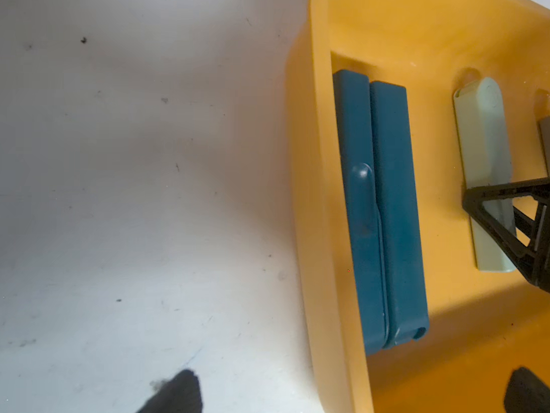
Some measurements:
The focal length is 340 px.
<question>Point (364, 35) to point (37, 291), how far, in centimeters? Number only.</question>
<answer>19.9</answer>
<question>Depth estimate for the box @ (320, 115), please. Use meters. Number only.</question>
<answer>0.125</answer>
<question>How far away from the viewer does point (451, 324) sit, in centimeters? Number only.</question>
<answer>22.5</answer>
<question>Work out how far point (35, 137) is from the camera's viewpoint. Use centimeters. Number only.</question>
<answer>16.0</answer>
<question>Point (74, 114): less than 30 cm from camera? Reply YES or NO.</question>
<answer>YES</answer>
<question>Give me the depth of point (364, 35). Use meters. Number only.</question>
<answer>0.201</answer>
